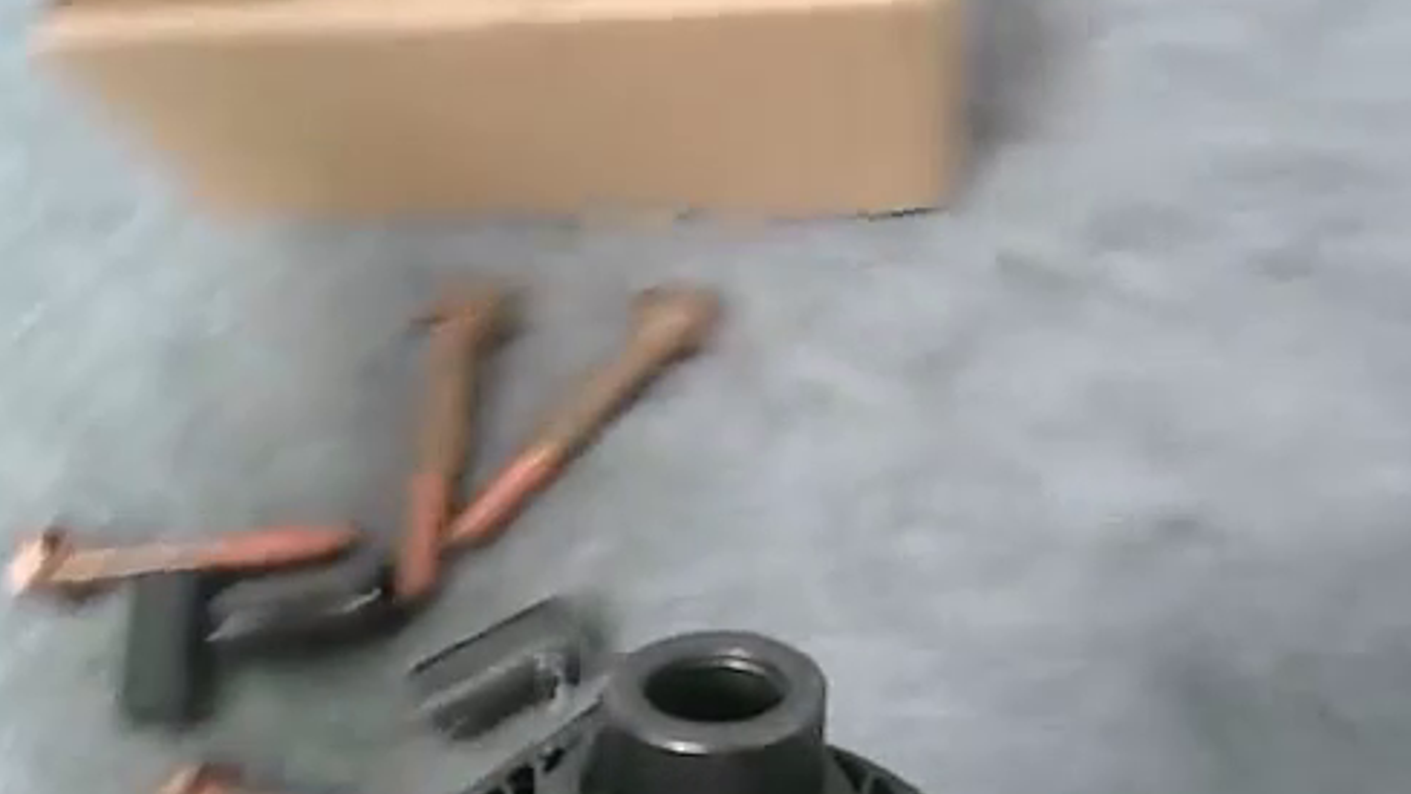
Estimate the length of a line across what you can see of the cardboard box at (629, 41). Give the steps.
Physical size ≈ 19.0 cm
Endpoints: (41, 41), (959, 41)
Size in pixels = 959 - 41 = 918 px
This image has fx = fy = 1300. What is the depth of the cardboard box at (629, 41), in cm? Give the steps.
Depth = focal length · physical size / size in pixels = 1300 · 19.0 / 918 = 26.9 cm
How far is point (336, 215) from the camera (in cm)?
32.0
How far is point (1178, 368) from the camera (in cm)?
27.7
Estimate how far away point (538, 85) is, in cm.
26.6
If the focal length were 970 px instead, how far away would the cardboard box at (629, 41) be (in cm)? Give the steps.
Depth = focal length · physical size / size in pixels = 970 · 19.0 / 918 = 20.1 cm
